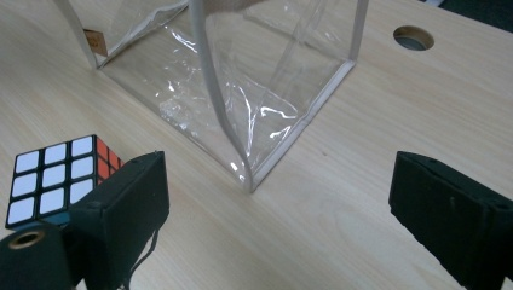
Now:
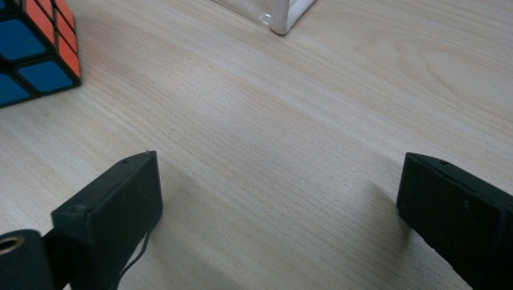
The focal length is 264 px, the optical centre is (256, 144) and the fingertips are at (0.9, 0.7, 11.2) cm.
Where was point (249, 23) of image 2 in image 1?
[233, 180]
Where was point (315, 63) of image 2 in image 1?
[268, 215]
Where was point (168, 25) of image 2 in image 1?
[183, 178]
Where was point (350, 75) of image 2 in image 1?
[287, 226]
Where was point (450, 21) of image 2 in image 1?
[361, 184]
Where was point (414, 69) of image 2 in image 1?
[327, 224]
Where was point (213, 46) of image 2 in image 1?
[208, 197]
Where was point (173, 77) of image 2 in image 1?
[183, 221]
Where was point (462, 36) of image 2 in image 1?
[365, 199]
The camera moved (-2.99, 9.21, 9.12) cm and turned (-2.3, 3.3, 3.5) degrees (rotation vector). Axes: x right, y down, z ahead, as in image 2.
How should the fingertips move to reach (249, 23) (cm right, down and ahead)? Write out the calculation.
Match in image 1: (233, 180)
Lens distortion: small
With the camera's turn undone = (233, 180) rotated by (2.3, -3.3, -3.5) degrees = (220, 171)
Disparity in y = 171 - 23 = 148 px
Pixels from centre = 171 - 144 = 27 px
Depth = (focal length * move down - pixels from centre * move ahead) / disparity = (264 * 9.21 - 27 * 9.12) / 148 = (2431.44 - 246.24) / 148 = 2185.2 / 148 = 14.8 cm
Right of the camera = (x - centre x) * depth / focal length = (249 - 256) * 14.8 / 264 = -0.4 cm
Down from the camera = (y - centre y) * depth / focal length = (23 - 144) * 14.8 / 264 = -6.8 cm
From the fingertips = (right, down, depth) - fingertips = (-0.4, -6.8, 14.8) - (0.9, 0.7, 11.2) = (-1.3, -7.5, 3.6) cm
Is that point where the fingertips would close? no
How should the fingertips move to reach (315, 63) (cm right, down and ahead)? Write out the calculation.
Match in image 1: (268, 215)
Lens distortion: small
With the camera's turn undone = (268, 215) rotated by (2.3, -3.3, -3.5) degrees = (257, 203)
Disparity in y = 203 - 63 = 140 px
Pixels from centre = 203 - 144 = 59 px
Depth = (focal length * move down - pixels from centre * move ahead) / disparity = (264 * 9.21 - 59 * 9.12) / 140 = (2431.44 - 538.08) / 140 = 1893.36 / 140 = 13.5 cm
Right of the camera = (x - centre x) * depth / focal length = (315 - 256) * 13.5 / 264 = 3.0 cm
Down from the camera = (y - centre y) * depth / focal length = (63 - 144) * 13.5 / 264 = -4.1 cm
From the fingertips = (right, down, depth) - fingertips = (3.0, -4.1, 13.5) - (0.9, 0.7, 11.2) = (2.1, -4.8, 2.3) cm
Is that point where the fingertips would close? no
